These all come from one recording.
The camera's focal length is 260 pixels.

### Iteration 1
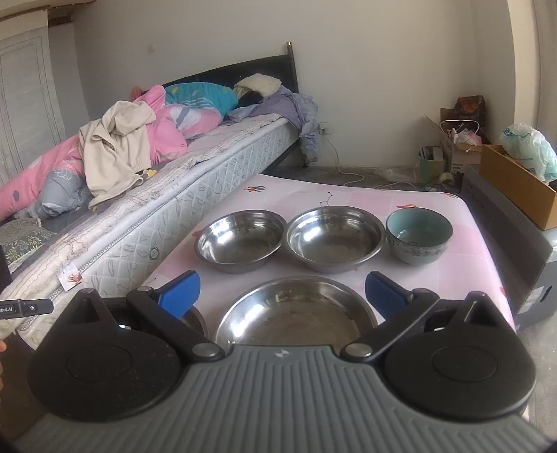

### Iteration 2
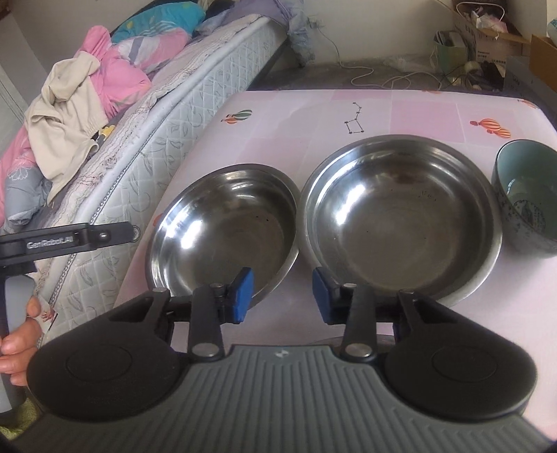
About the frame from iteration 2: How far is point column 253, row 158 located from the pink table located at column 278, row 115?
9.9 centimetres

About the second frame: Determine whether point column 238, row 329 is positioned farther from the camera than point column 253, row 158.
No

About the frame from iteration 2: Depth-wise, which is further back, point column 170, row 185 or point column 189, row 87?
Point column 189, row 87

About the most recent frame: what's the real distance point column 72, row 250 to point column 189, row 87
70.0 centimetres

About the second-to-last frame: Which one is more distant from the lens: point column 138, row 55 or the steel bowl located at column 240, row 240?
Point column 138, row 55

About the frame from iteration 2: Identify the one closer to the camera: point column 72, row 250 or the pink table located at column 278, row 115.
Point column 72, row 250

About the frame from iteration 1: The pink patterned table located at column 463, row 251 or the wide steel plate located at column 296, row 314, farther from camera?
The pink patterned table

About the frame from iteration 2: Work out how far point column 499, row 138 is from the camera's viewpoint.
23.6 centimetres

